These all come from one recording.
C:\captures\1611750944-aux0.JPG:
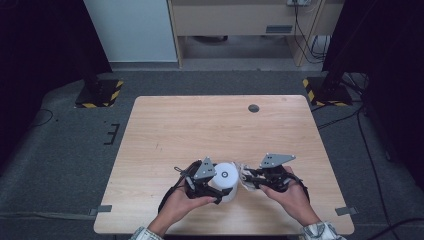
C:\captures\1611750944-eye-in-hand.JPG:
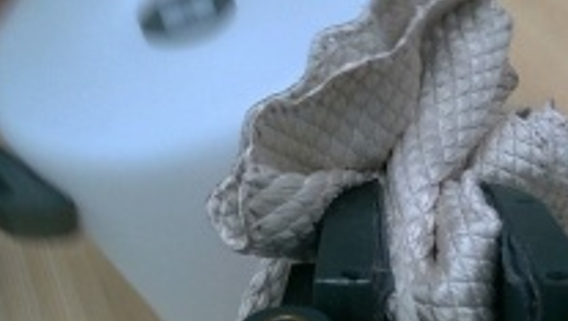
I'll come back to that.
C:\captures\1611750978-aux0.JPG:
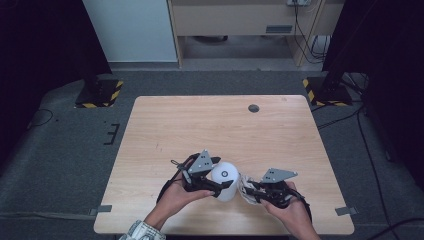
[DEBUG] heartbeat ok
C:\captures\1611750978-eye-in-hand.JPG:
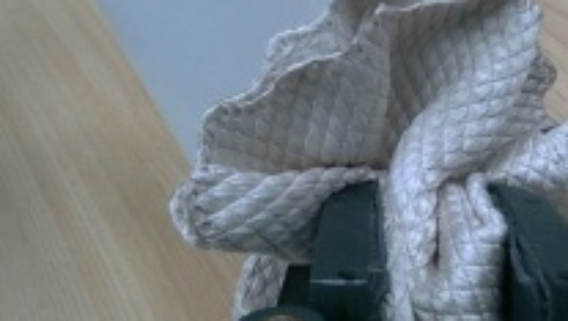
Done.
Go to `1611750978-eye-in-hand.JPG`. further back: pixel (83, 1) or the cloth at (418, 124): pixel (83, 1)
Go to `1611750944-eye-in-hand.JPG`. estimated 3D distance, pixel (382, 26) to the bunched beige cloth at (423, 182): 0.026 metres
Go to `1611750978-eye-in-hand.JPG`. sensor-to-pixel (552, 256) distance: 0.072 metres
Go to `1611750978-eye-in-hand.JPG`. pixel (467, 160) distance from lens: 0.095 metres
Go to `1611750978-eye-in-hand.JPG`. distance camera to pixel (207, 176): 0.095 metres
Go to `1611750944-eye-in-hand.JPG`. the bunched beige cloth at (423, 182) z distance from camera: 0.095 metres
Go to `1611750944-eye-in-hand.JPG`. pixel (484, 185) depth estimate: 0.095 metres
